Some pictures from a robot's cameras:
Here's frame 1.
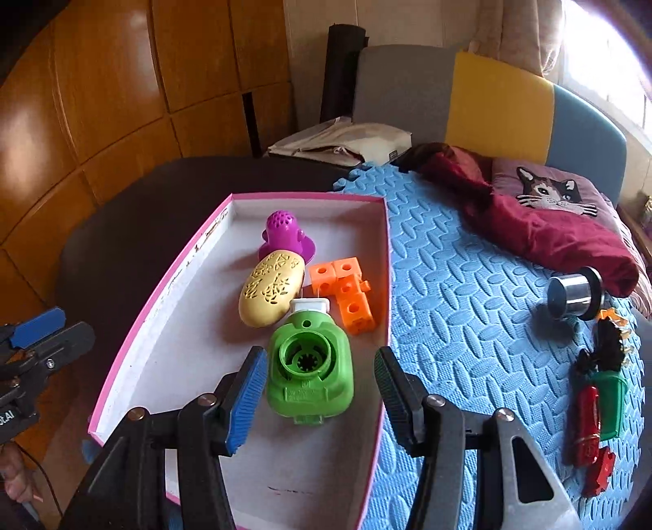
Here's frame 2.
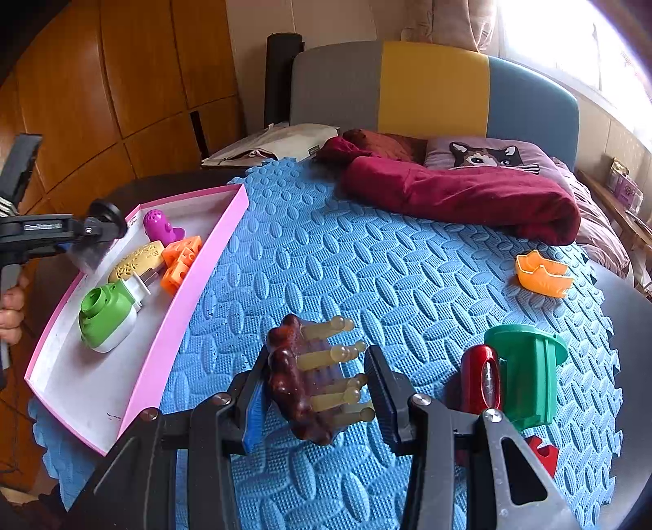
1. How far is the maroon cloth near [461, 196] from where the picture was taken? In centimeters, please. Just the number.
22.5
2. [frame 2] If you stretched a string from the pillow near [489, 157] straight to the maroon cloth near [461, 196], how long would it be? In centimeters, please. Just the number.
44.3
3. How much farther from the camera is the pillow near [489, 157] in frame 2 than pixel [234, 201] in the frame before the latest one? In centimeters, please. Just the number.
18.9
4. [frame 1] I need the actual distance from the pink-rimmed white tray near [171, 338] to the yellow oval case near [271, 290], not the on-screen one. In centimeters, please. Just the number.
10.2
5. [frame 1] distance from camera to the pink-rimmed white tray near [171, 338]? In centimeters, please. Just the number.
18.4
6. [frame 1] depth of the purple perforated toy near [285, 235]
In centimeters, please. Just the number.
21.5
